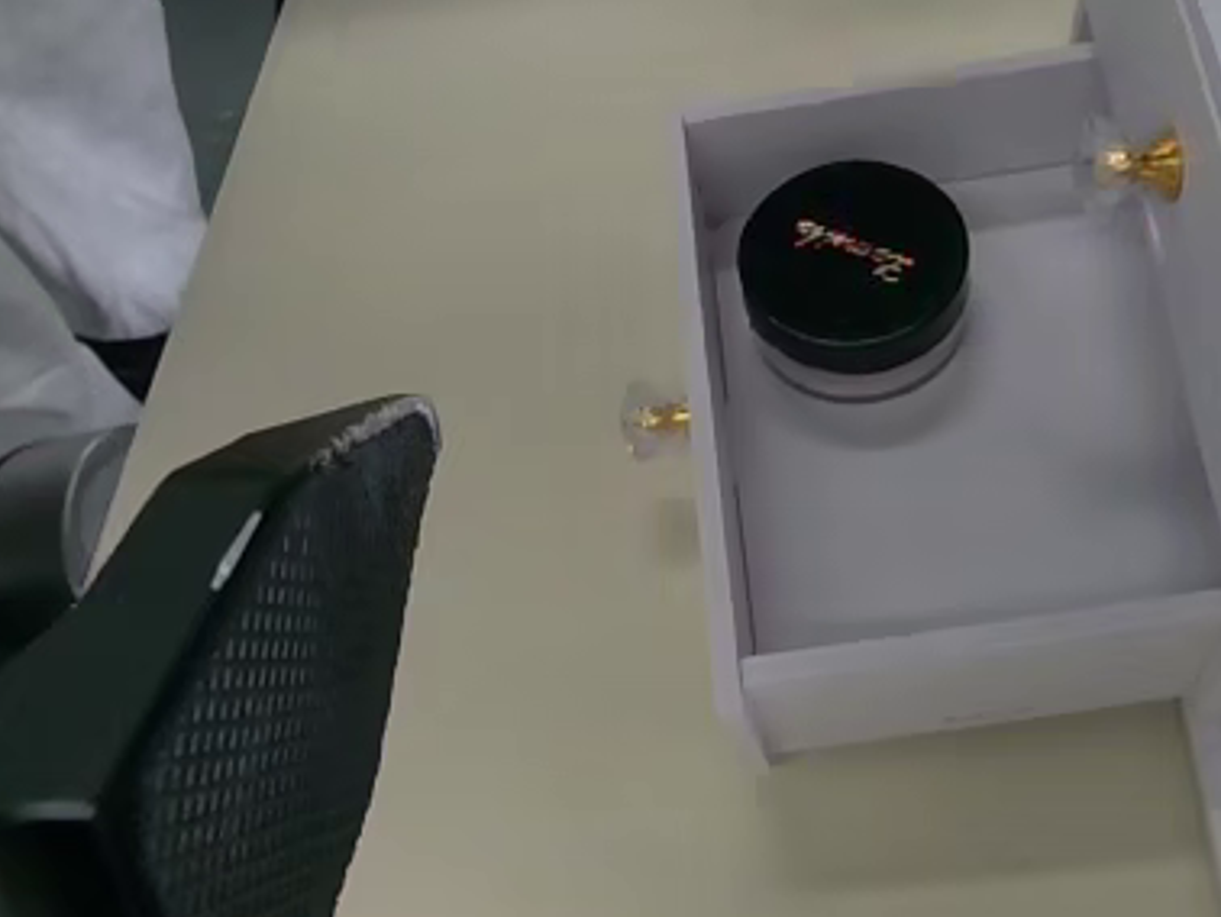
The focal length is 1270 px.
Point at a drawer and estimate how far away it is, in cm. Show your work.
Position in the image: (990, 547)
Endpoints: (893, 89), (988, 721)
Size in the image = √((988 − 893)² + (721 − 89)²) = 639 px
Real size ≈ 13.9 cm
Depth = focal length × real size ÷ size in the image = 1270 × 13.9 ÷ 639 = 27.6 cm
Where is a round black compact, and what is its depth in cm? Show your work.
Position in the image: (854, 256)
Endpoints: (852, 163), (852, 398)
Size in the image = 398 − 163 = 235 px
Real size ≈ 5.4 cm
Depth = focal length × real size ÷ size in the image = 1270 × 5.4 ÷ 235 = 29.2 cm
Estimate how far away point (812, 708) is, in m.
0.236
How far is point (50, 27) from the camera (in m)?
0.898
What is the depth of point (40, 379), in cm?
87.0
